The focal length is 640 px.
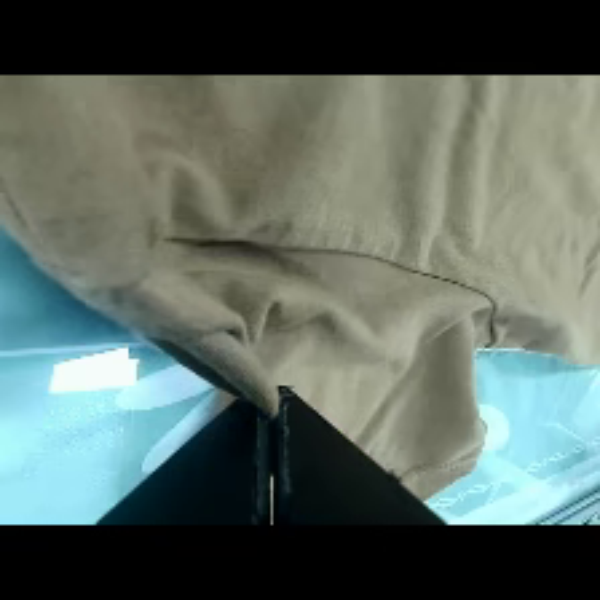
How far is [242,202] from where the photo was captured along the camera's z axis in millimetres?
171
